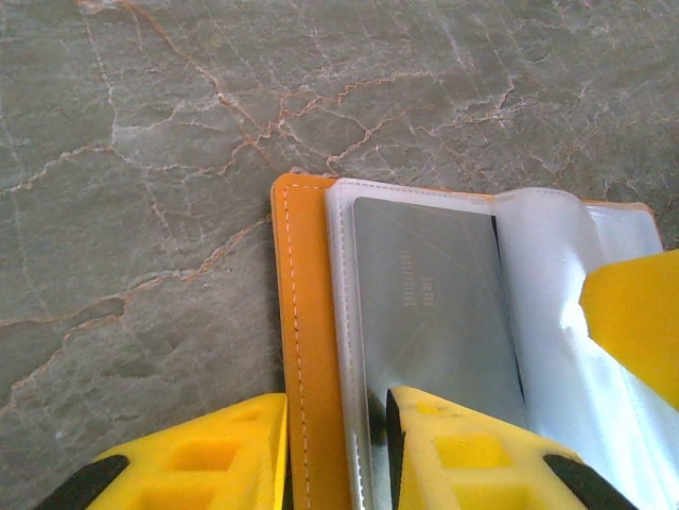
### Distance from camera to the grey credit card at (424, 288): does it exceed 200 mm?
No

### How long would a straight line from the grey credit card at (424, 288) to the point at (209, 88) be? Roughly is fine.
It's about 78 mm.

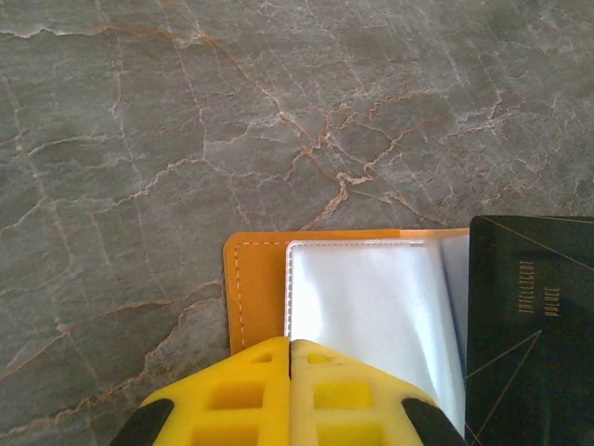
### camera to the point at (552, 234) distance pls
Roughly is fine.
95 mm, roughly.

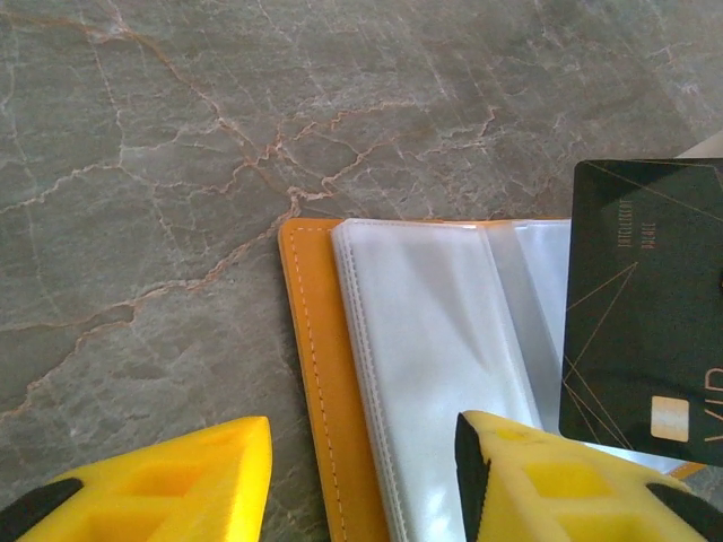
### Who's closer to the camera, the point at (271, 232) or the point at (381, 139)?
Looks like the point at (271, 232).

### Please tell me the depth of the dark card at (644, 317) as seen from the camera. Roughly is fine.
125 mm or so.

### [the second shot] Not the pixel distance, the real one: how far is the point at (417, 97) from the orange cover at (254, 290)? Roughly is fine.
approx 105 mm

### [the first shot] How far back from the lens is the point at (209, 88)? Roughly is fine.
Estimated at 112 mm.

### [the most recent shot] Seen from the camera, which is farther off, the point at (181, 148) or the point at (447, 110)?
The point at (447, 110) is farther.

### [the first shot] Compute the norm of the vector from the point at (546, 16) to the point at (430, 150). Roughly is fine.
The distance is about 109 mm.

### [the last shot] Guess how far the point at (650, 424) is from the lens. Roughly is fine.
Its depth is about 121 mm.

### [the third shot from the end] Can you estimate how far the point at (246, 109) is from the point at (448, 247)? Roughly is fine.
Close to 67 mm.

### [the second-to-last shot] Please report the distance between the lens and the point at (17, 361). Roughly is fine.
77 mm, roughly.

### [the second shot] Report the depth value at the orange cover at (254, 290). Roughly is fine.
I'd estimate 100 mm.

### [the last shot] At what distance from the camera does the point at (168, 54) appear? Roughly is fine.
Approximately 127 mm.

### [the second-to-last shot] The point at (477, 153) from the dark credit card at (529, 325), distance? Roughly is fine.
Roughly 82 mm.

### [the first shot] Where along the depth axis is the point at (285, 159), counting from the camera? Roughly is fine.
116 mm.

